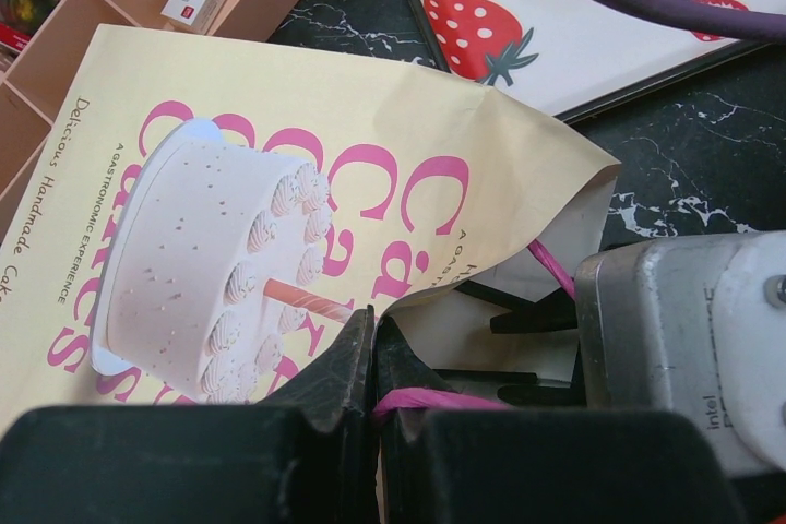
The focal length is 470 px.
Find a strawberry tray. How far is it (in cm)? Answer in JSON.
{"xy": [573, 57], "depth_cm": 28.9}
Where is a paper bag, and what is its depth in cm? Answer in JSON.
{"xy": [451, 168], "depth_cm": 16.8}
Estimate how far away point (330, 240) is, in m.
0.173
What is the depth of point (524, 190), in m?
0.149
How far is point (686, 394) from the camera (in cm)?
7.7
